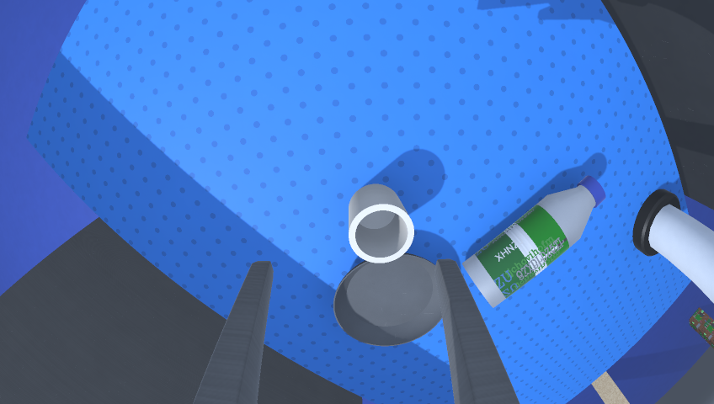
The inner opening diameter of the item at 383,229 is 3.9cm.
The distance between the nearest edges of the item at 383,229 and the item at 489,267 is 7.1cm.
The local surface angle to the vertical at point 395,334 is 38 deg.
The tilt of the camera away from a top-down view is 21 deg.
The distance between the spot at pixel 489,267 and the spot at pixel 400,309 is 10.4cm.
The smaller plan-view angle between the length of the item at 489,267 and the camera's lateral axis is 40 deg.
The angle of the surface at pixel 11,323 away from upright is 0 deg.
